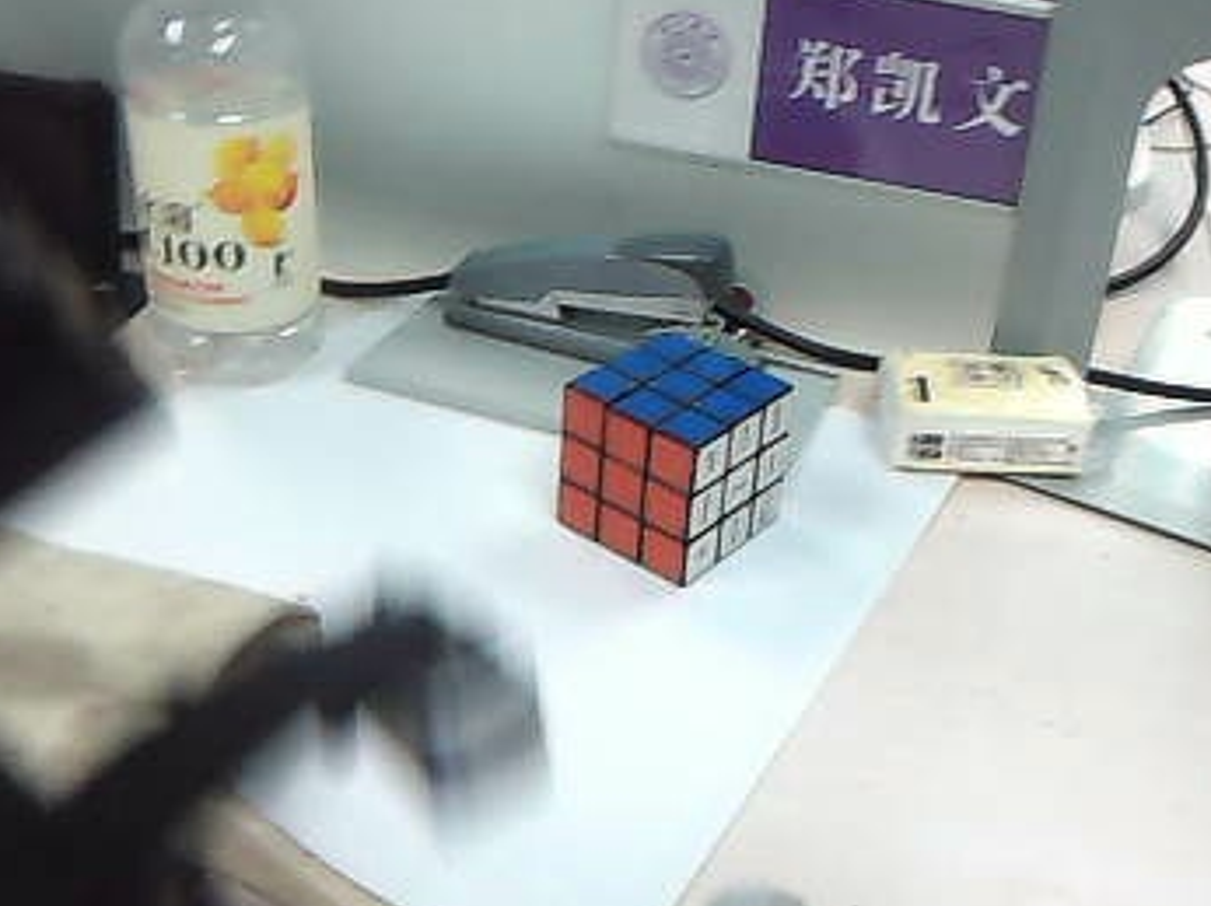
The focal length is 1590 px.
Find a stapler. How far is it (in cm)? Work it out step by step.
Pixel: (586, 295)
Opposite edges: (442, 306), (725, 290)
Size in pixels = √((725 - 442)² + (306 - 290)²) = 283 px
Real size ≈ 12.4 cm
Depth = focal length × real size / size in pixels = 1590 × 12.4 / 283 = 69.7 cm
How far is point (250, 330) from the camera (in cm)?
61.0
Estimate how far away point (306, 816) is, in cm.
43.1
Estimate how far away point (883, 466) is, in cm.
61.8
